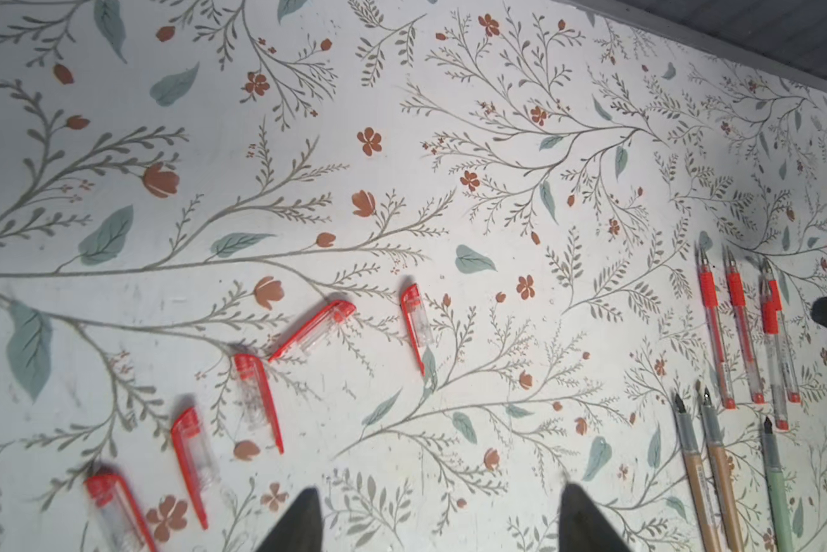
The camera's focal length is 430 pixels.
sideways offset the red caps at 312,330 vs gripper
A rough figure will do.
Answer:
left by 0.07 metres
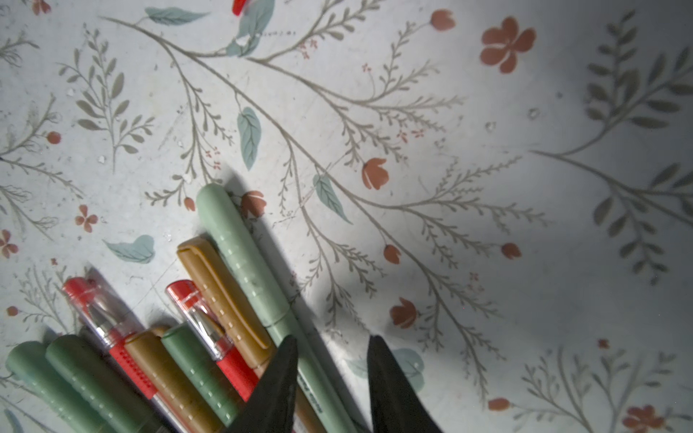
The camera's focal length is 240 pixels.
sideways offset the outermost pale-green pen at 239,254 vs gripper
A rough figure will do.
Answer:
left by 0.04 metres
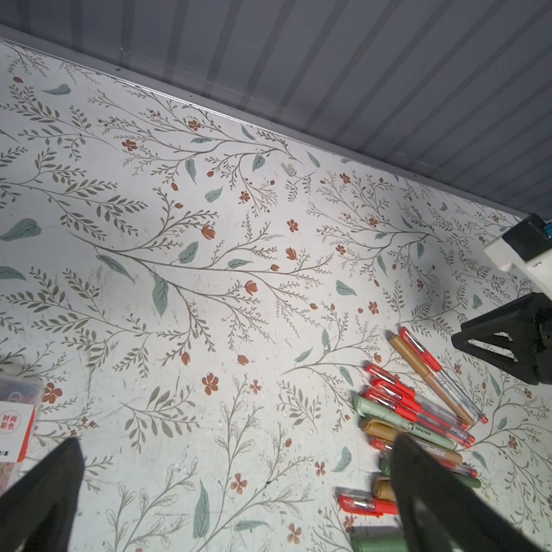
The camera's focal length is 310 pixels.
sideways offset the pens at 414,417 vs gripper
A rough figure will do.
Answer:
right by 0.20 metres
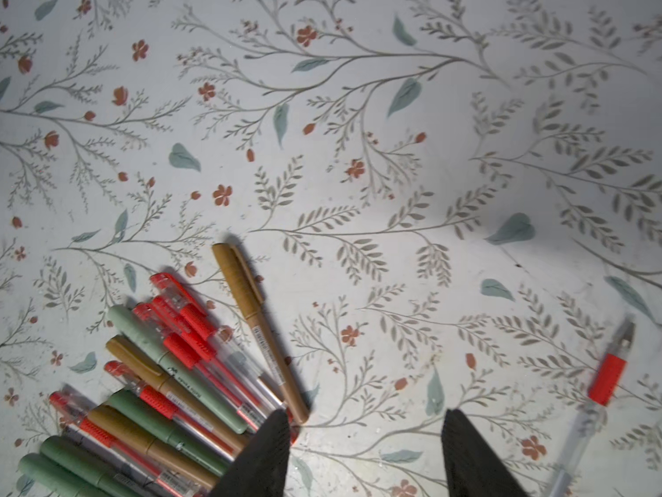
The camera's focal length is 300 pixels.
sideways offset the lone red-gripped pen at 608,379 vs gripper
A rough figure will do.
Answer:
right by 0.15 metres
